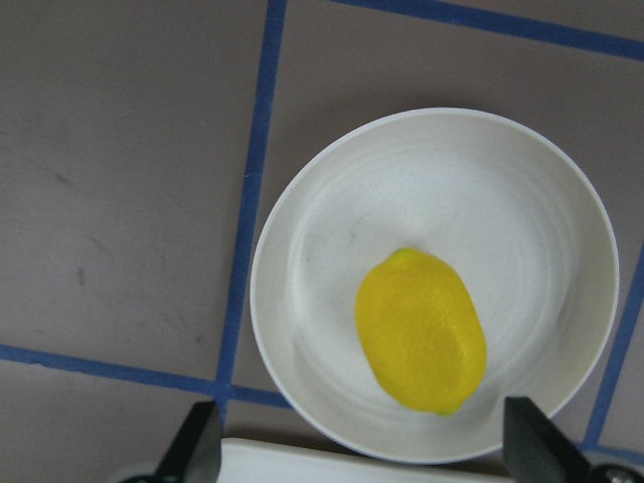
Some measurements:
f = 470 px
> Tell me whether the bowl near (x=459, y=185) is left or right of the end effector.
right
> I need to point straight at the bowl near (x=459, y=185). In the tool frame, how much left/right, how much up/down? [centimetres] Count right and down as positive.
[6.4, -7.7]
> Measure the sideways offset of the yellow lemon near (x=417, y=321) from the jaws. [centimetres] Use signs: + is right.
3.2
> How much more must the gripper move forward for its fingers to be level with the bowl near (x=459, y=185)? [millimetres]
112
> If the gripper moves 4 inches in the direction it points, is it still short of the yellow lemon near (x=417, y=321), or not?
No
